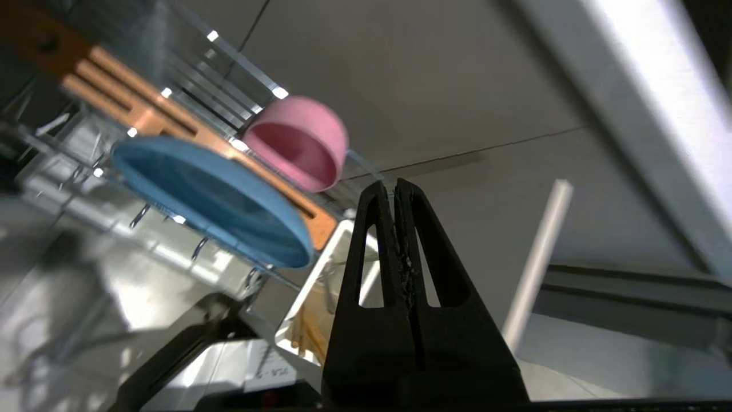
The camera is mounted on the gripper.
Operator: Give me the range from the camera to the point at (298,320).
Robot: Looks like 44.1 cm.
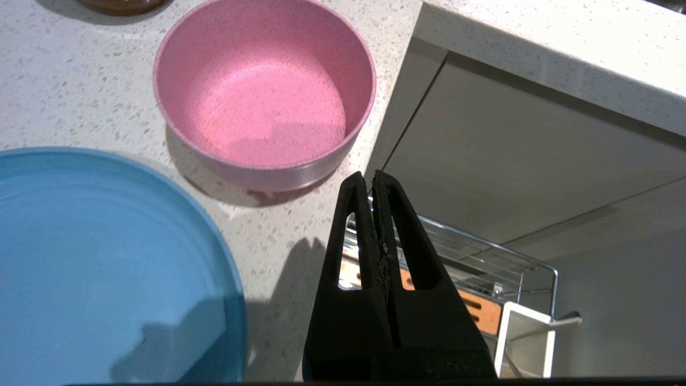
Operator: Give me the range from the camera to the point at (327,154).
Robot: Looks like 18.1 cm.
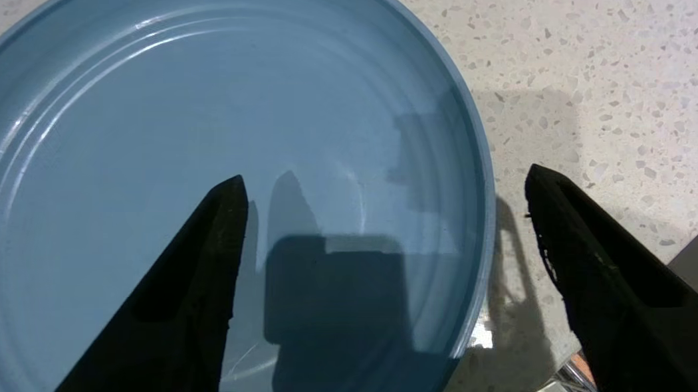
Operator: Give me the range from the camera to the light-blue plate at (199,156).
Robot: Looks like 17.3 cm.
